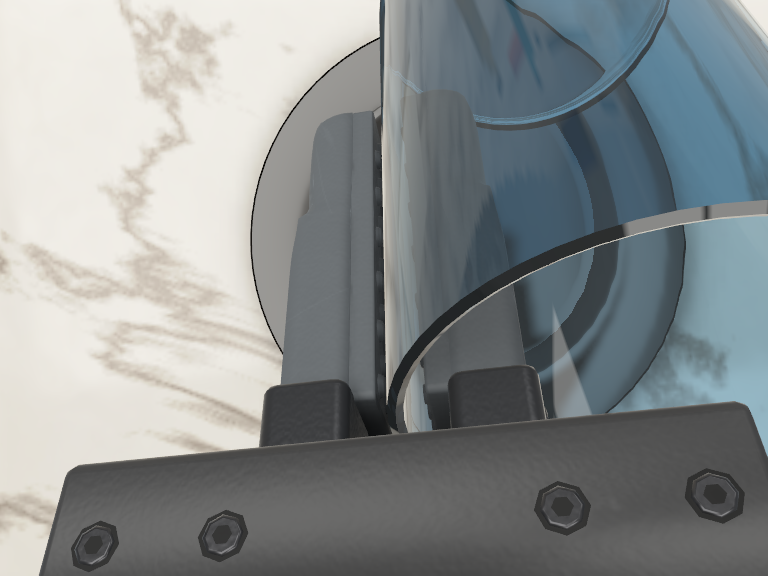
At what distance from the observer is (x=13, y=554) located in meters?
0.420

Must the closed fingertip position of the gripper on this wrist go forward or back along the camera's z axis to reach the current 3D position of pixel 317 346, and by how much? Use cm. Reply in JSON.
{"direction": "back", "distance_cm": 3.5}

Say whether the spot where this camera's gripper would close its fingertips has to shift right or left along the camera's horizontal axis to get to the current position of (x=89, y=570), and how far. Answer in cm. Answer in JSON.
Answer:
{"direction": "left", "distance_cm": 3.0}

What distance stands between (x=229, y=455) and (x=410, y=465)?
0.062 feet

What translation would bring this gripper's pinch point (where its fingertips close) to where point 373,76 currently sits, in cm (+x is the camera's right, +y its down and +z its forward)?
(-0.8, -8.1, 23.8)

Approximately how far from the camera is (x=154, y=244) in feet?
1.316

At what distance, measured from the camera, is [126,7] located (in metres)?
0.398

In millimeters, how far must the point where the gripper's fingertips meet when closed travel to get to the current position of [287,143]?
254

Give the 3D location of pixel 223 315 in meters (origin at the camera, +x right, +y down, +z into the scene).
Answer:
(-0.087, 0.015, 0.398)

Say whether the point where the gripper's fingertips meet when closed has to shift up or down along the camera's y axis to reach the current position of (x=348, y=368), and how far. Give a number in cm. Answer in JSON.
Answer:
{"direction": "down", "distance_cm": 3.5}

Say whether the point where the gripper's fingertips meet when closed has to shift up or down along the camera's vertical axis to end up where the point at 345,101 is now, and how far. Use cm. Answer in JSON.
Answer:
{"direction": "up", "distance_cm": 6.9}

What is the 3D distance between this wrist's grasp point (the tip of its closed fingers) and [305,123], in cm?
25.3

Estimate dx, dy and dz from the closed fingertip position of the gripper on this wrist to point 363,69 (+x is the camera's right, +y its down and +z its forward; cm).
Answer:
(-1.3, -8.4, 23.8)

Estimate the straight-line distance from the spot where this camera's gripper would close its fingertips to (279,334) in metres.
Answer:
0.259

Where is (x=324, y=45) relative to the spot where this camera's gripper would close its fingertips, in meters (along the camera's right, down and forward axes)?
(-0.034, -0.102, 0.257)

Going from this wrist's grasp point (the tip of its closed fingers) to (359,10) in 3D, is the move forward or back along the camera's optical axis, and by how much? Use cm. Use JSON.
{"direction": "forward", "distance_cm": 25.4}

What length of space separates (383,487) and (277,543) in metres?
0.011

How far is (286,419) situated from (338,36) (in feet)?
1.096

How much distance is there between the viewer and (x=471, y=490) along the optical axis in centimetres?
6.7

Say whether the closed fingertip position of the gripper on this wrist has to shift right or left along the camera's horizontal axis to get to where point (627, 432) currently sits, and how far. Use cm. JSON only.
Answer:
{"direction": "right", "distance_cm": 2.0}
